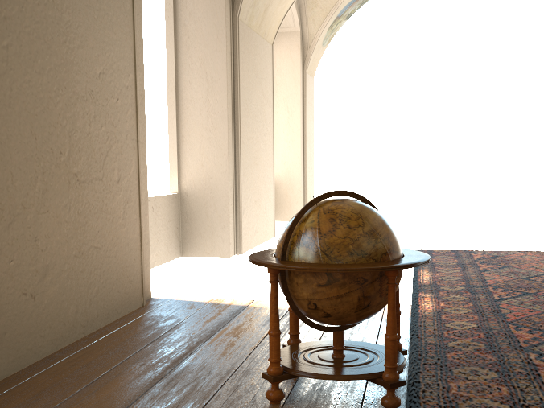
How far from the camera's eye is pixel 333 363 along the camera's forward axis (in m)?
4.98

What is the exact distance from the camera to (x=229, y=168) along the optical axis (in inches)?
493

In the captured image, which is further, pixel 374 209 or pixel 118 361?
pixel 118 361

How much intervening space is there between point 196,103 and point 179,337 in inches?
257

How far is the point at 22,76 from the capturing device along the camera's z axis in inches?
228

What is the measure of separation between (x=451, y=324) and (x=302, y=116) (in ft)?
45.3

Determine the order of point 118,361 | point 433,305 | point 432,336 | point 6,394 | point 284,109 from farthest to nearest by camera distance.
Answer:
point 284,109 → point 433,305 → point 432,336 → point 118,361 → point 6,394

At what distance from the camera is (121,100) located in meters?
7.73

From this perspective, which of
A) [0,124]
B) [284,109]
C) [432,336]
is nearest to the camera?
[0,124]

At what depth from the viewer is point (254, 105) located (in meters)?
14.0

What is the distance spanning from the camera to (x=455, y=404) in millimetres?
4711

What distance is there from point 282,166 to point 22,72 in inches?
577

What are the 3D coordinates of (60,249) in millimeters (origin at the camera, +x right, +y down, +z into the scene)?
(-1900, 405, 6362)

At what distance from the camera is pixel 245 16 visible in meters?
13.1

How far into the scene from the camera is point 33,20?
598 cm

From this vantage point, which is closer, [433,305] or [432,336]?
[432,336]

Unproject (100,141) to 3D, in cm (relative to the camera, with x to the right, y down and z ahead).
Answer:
(-173, -63, 720)

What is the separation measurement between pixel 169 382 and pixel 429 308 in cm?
358

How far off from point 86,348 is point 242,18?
8229 millimetres

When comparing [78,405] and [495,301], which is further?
[495,301]

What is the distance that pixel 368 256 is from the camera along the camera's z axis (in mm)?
4679

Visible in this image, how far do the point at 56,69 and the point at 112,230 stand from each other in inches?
72.8

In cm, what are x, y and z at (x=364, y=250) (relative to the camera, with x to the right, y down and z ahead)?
(60, 31, 468)
